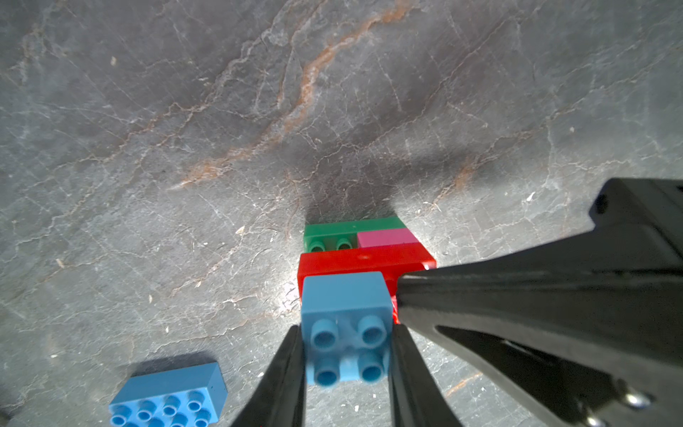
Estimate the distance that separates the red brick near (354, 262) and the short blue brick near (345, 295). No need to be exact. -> 3 centimeters
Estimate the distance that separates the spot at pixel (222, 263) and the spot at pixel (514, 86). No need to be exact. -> 22 centimeters
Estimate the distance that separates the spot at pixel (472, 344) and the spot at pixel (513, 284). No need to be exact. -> 3 centimeters
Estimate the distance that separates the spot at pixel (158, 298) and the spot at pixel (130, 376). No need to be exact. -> 7 centimeters
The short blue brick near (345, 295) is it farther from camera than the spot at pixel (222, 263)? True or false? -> false
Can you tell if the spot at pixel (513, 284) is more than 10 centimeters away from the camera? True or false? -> false
